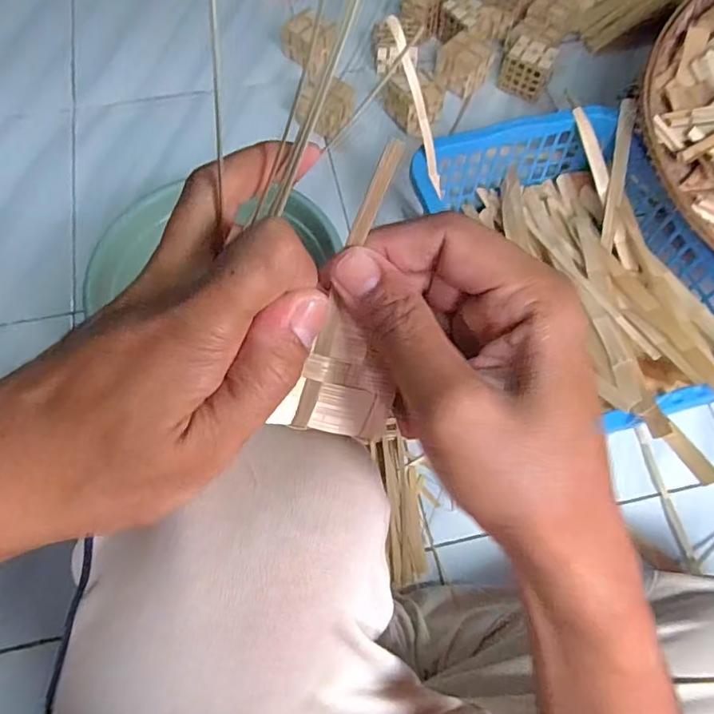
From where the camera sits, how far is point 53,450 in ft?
0.526

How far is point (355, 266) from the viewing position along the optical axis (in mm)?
180

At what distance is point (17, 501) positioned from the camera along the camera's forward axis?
6.28 inches

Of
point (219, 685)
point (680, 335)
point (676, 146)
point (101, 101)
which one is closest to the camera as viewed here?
point (219, 685)

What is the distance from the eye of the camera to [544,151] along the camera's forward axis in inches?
29.31

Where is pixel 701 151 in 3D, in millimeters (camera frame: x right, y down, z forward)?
(412, -246, 646)

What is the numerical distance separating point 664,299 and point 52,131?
90.6cm

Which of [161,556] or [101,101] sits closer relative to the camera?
[161,556]

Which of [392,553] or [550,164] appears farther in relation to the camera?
[550,164]

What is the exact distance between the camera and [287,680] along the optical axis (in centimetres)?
20.5

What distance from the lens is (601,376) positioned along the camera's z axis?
1.880ft

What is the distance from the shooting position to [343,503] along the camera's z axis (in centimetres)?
19.6

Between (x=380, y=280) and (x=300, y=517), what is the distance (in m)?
0.087

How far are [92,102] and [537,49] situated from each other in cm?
71.4

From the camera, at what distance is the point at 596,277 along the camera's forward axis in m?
0.672

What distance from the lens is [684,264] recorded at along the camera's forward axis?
667 millimetres

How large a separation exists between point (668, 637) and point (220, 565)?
474 millimetres

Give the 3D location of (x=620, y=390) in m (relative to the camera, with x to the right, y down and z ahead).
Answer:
(0.270, 0.034, 0.555)

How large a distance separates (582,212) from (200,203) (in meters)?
0.704

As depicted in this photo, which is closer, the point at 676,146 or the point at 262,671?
the point at 262,671

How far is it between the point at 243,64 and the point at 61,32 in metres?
0.314

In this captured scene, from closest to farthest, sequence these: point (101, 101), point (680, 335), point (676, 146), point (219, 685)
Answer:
point (219, 685), point (680, 335), point (676, 146), point (101, 101)

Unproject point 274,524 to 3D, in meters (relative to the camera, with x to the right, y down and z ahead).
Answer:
(-0.029, 0.058, 0.187)
